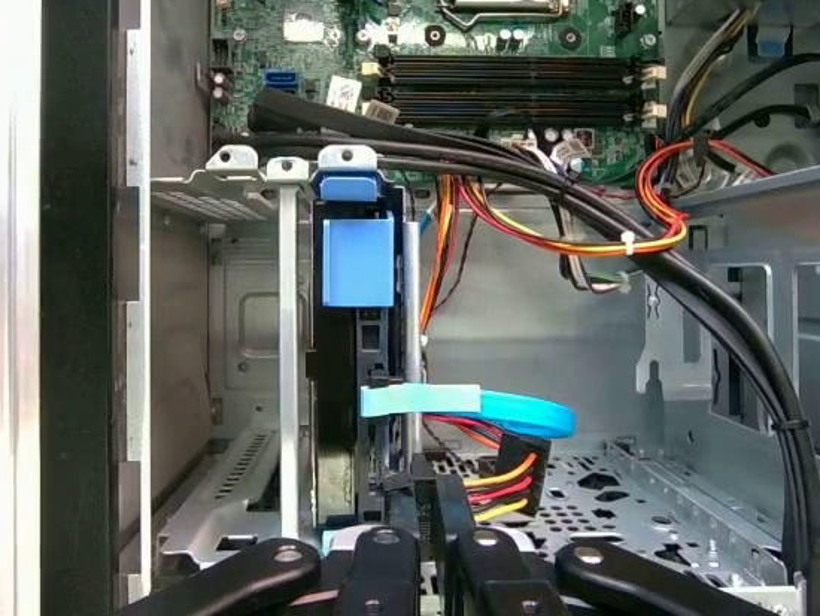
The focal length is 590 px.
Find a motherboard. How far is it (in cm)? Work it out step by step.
Position in the image: (443, 15)
Endpoints: (212, 41), (658, 41)
Apparent span = 658 − 212 = 446 px
Physical span ≈ 24.1 cm
Distance from the camera = focal length × physical span / apparent span = 590 × 24.1 / 446 = 31.9 cm
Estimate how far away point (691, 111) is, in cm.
31.8
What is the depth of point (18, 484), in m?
0.325
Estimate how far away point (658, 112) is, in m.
0.303
